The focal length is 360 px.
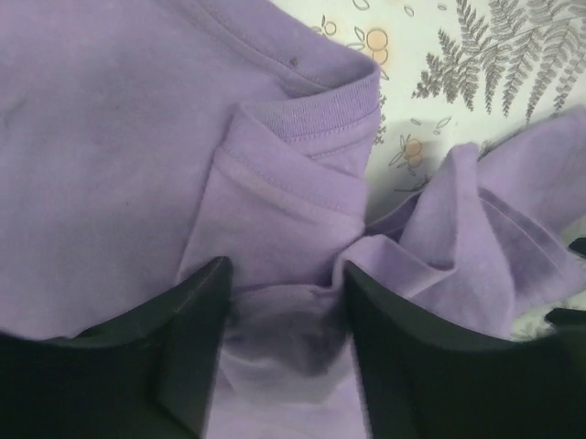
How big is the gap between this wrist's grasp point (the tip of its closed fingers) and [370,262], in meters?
0.038

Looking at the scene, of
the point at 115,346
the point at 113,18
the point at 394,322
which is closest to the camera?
the point at 115,346

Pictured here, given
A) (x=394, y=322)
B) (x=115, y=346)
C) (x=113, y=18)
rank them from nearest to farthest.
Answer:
(x=115, y=346)
(x=394, y=322)
(x=113, y=18)

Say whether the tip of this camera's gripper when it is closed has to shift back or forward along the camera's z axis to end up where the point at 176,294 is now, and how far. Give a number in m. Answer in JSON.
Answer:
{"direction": "back", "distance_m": 0.049}

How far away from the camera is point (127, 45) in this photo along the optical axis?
0.453 ft

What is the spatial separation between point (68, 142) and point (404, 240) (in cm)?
14.5

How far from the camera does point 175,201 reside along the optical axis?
149 mm

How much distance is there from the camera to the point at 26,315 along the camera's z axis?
0.474ft

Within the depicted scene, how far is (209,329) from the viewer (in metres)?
0.108

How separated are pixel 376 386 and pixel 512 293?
0.341ft

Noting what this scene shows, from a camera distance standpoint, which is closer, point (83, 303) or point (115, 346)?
point (115, 346)

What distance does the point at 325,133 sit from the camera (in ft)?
0.475

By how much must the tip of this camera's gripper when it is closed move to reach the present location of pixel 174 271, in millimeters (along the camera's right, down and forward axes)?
(-46, 3, 3)

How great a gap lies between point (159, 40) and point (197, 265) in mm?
91

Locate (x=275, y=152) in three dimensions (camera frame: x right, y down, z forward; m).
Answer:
(-0.004, -0.027, 0.139)

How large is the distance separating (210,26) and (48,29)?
0.058 m

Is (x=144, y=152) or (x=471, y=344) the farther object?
(x=144, y=152)

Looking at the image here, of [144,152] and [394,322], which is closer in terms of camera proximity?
[394,322]

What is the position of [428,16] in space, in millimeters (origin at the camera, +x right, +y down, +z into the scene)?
(70, -101, 174)

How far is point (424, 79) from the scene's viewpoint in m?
0.185

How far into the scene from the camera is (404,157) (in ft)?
0.653

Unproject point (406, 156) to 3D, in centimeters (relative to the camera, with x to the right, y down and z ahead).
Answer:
(6.7, -3.7, 19.9)

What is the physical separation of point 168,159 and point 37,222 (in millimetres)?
57

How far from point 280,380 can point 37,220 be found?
116 millimetres

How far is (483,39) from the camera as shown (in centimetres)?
18.6

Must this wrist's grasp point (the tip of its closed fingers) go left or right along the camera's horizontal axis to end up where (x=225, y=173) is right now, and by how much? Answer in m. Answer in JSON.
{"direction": "left", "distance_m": 0.022}

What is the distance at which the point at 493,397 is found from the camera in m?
0.042
